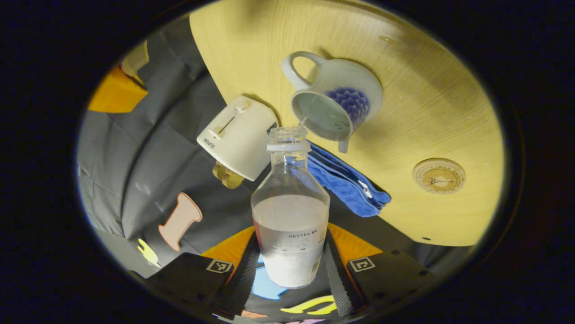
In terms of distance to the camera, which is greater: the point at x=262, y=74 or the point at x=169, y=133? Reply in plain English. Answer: Between the point at x=262, y=74 and the point at x=169, y=133, the more distant from the lens is the point at x=169, y=133.
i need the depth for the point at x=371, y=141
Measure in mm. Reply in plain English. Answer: The point at x=371, y=141 appears at a camera distance of 195mm.
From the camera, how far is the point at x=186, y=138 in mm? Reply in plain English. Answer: The camera's distance to the point at x=186, y=138 comes out to 384mm.
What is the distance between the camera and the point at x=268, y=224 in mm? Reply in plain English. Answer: The point at x=268, y=224 lies at roughly 90mm from the camera.
